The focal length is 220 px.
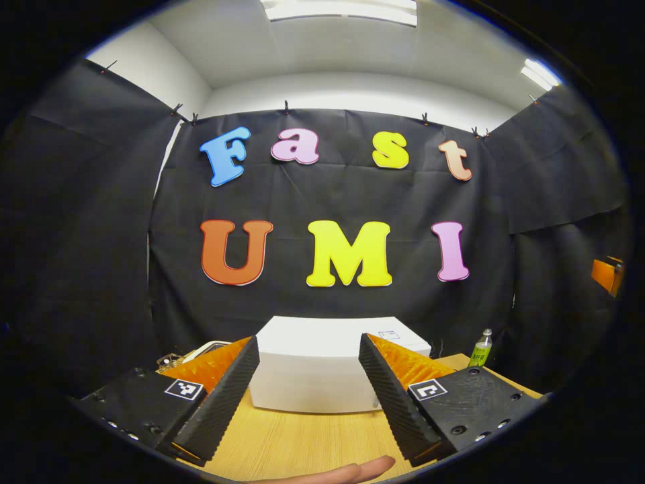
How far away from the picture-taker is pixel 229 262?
83.1 cm

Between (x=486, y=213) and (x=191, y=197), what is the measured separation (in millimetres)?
1510

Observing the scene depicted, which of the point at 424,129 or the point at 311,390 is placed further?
the point at 424,129

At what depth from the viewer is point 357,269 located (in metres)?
0.876

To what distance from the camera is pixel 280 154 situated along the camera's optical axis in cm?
93.4

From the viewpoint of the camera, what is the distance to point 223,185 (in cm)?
88.7

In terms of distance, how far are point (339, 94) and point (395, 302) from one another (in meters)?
1.425

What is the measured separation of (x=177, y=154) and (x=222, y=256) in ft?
2.357

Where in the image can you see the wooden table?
(302, 444)

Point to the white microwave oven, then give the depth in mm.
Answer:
[316, 370], 378 mm

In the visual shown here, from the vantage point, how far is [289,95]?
50.69 inches

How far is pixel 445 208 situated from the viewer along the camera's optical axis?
922mm

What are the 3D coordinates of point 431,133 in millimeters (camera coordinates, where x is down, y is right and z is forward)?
(-730, 654, 1002)

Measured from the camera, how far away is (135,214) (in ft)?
2.198

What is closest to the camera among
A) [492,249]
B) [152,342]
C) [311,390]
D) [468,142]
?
[311,390]

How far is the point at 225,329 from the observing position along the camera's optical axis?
2.519 feet

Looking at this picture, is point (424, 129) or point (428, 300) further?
point (424, 129)

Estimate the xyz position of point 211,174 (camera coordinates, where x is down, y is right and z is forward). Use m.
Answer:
(-0.374, -0.531, 0.889)

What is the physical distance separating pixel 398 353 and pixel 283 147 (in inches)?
41.38
